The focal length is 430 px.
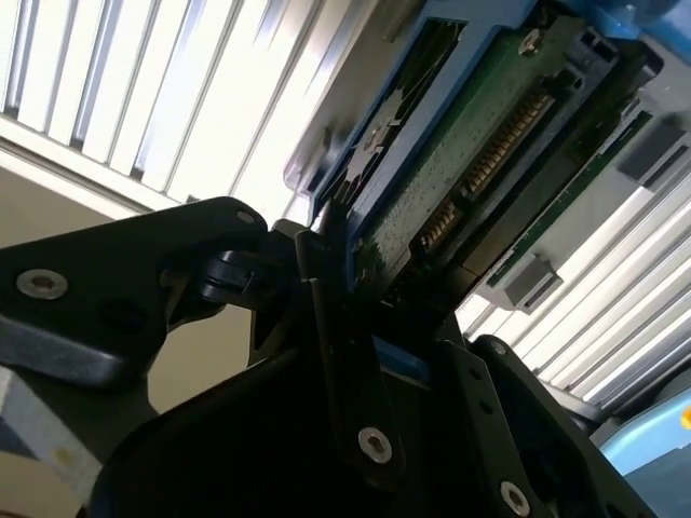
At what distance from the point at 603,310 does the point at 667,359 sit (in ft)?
0.29

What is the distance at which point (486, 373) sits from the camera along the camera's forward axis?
0.10 meters

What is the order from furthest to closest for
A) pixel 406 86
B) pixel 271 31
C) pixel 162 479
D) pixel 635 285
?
pixel 635 285 > pixel 271 31 > pixel 406 86 > pixel 162 479

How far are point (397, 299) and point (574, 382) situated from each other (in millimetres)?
352

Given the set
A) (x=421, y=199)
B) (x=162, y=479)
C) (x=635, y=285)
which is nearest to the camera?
(x=162, y=479)

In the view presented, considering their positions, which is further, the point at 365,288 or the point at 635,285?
the point at 635,285

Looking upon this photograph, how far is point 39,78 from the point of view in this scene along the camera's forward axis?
10.58 inches

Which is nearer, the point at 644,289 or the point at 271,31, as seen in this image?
the point at 271,31

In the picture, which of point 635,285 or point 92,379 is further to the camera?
point 635,285

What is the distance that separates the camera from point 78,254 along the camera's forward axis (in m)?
0.08

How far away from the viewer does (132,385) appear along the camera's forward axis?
0.07 m

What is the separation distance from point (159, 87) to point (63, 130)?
3.07 inches

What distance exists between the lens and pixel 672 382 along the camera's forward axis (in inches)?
14.22

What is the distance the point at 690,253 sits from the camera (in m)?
0.31

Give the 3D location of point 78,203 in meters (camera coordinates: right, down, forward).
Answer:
(-0.196, -0.040, 0.314)

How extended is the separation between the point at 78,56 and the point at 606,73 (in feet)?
0.96

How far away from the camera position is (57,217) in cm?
32.0

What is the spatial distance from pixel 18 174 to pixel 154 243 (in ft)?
0.97

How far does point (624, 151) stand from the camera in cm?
26.3

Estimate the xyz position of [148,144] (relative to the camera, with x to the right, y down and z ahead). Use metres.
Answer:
(-0.133, -0.077, 0.289)

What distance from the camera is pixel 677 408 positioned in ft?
1.12

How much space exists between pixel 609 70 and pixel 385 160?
2.42 inches

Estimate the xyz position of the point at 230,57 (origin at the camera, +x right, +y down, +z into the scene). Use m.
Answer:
(-0.069, -0.121, 0.258)
